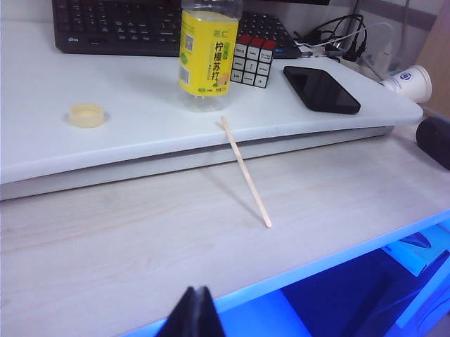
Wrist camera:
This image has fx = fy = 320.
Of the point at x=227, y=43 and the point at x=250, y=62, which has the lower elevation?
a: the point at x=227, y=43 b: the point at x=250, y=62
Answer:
b
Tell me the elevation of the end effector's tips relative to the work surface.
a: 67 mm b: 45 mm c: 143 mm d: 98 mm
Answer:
d
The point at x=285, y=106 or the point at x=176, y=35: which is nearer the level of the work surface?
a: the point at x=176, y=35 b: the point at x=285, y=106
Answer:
b
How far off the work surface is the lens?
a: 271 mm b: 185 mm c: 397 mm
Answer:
b
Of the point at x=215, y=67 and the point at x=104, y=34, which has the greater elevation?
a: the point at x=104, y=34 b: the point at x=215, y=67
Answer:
b
